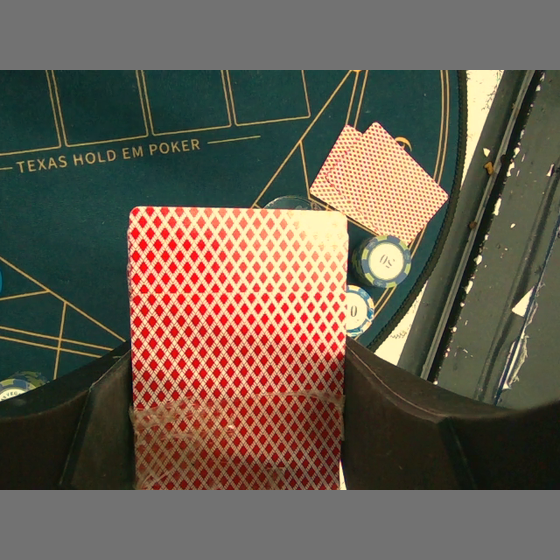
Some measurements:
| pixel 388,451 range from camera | 8.3 centimeters |
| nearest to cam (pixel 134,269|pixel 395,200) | Pixel 134,269 |
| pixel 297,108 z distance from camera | 29.6 centimeters |
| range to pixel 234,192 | 28.8 centimeters |
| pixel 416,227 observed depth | 31.8 centimeters |
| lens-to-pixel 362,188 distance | 30.8 centimeters |
